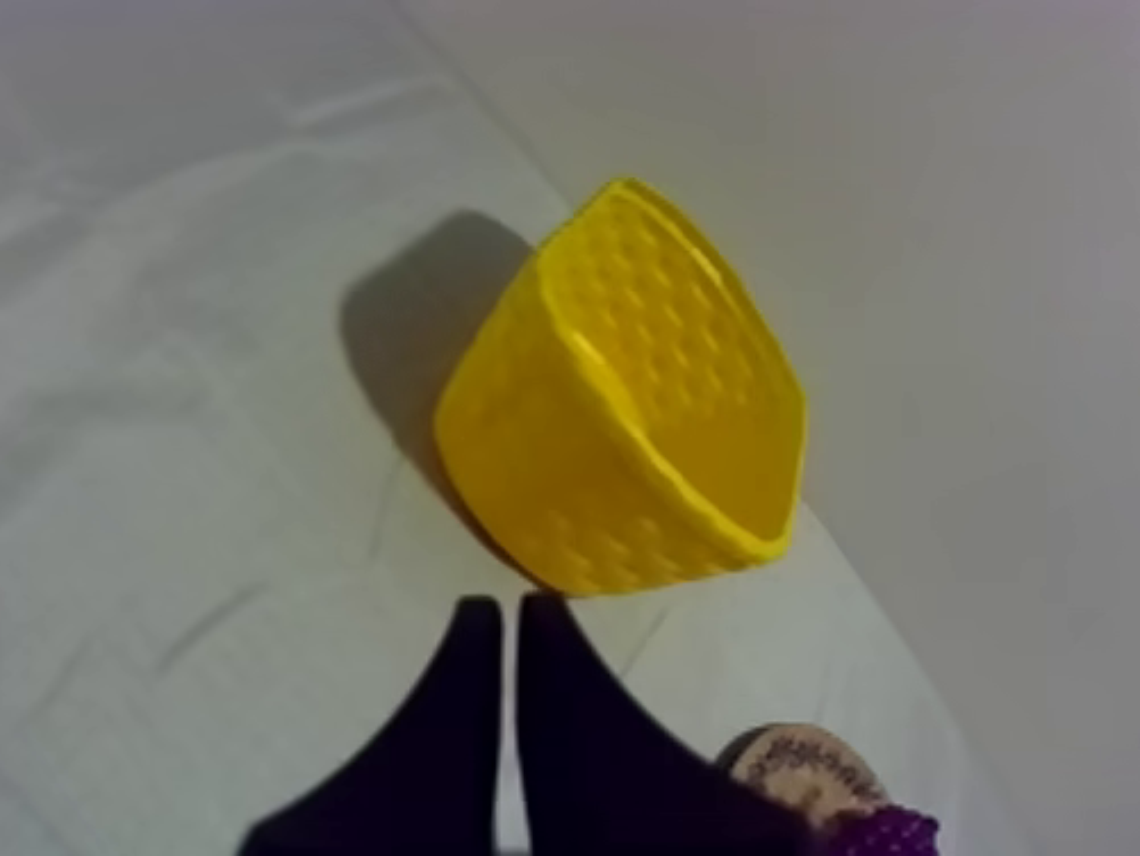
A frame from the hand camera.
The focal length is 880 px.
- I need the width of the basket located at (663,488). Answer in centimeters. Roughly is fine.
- It measures about 17 centimeters.
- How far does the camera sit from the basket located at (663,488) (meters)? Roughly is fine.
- The depth is 0.37 meters.
